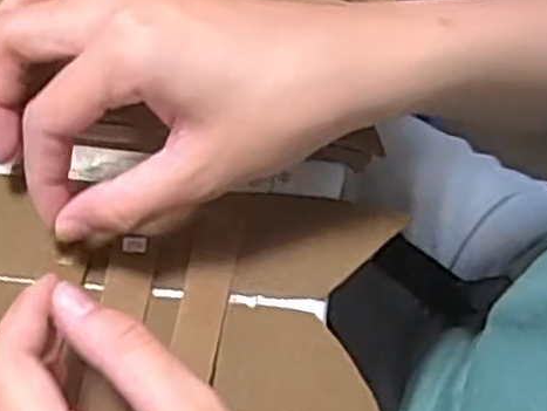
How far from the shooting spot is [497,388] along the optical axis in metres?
0.310

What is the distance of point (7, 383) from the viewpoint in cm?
22.5

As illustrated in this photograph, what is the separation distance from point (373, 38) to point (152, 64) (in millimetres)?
68

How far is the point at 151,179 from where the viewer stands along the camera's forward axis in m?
0.266

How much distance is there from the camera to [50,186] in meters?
0.278

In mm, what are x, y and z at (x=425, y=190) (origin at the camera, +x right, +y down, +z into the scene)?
(90, -9, 523)

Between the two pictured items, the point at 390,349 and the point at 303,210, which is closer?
the point at 303,210

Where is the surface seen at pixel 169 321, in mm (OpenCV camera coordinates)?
(-37, 41, 303)

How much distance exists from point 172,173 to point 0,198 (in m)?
0.085

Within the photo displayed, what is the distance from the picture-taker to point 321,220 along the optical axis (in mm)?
321

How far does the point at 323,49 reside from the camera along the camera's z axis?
25.9 centimetres

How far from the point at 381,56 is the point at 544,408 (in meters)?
0.123

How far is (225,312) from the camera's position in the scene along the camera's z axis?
305mm

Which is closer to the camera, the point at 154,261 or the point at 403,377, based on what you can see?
the point at 154,261

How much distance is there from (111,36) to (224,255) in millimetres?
97

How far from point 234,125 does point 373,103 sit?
43 millimetres

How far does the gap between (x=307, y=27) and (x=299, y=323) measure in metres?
0.105

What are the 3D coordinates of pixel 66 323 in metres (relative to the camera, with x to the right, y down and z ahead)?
(-0.060, 0.034, 0.245)

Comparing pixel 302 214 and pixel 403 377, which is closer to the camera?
pixel 302 214

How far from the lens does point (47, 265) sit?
30.3cm

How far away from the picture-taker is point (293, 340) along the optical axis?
305 millimetres
